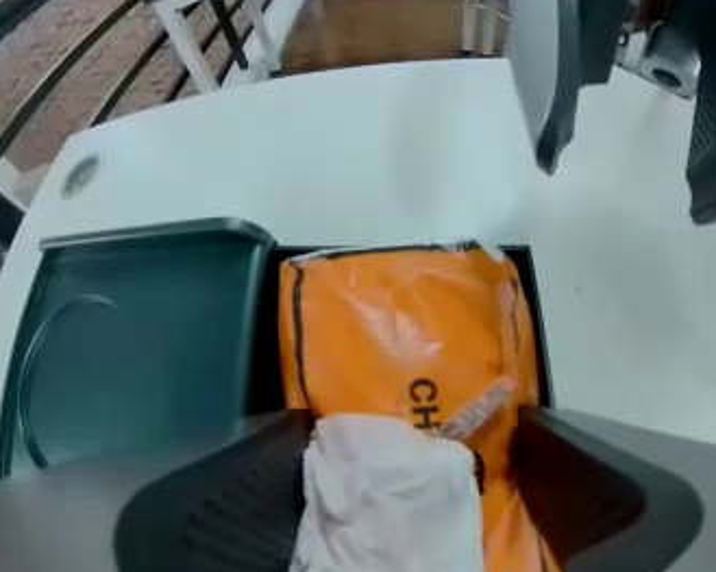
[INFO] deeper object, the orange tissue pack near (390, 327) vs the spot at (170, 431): the spot at (170, 431)
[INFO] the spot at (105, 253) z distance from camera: 153mm
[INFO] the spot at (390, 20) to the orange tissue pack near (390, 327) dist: 2385mm
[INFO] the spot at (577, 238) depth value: 189mm
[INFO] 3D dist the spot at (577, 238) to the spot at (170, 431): 248mm
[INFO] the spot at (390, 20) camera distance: 1732mm
